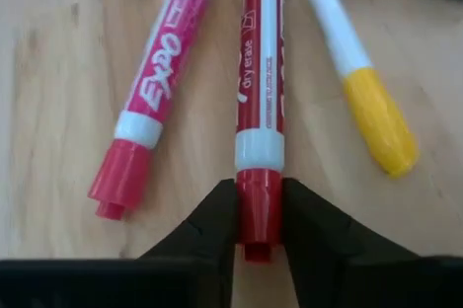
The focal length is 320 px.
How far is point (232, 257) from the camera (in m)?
0.077
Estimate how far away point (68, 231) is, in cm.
11.9
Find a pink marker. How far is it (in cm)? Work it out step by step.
Position in the image: (122, 175)
Endpoints: (136, 79), (174, 94)
Span in pixels = sqrt((174 - 136)^2 + (94 - 79)^2) = 41 px
Real span ≈ 1.5 cm
Distance from the camera = focal length * real span / span in pixels = 320 * 1.5 / 41 = 11.7 cm
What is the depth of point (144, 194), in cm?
11.7
